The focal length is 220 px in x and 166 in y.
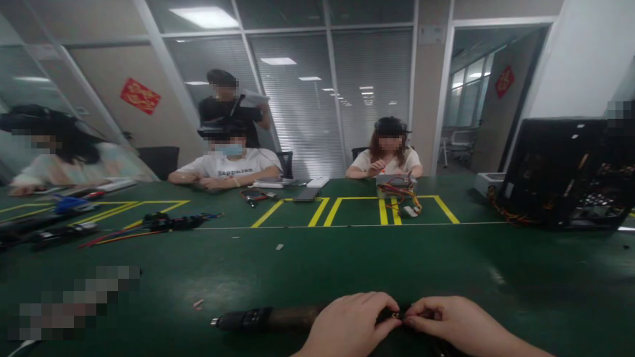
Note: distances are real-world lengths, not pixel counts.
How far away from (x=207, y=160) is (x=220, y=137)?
191 mm

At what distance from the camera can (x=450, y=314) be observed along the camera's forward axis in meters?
0.23

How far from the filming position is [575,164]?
41.0 cm

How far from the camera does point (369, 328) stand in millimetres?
230

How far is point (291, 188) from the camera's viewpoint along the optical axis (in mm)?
1109

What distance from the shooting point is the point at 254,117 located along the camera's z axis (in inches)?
94.97

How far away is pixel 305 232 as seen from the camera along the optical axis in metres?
0.63

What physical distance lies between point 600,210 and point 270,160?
1.39 meters

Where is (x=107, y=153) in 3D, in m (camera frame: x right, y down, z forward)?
(-1.202, -0.164, 1.718)

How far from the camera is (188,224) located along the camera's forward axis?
2.584 feet

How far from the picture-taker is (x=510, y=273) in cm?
32.6

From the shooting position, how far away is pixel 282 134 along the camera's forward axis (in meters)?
4.73

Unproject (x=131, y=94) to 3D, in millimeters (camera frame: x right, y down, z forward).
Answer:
(-2122, -1275, 3554)

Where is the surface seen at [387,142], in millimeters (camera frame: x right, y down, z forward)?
(400, -268, 1271)

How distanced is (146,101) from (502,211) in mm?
4164

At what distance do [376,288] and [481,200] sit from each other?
0.60 m

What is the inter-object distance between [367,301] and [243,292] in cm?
25.9
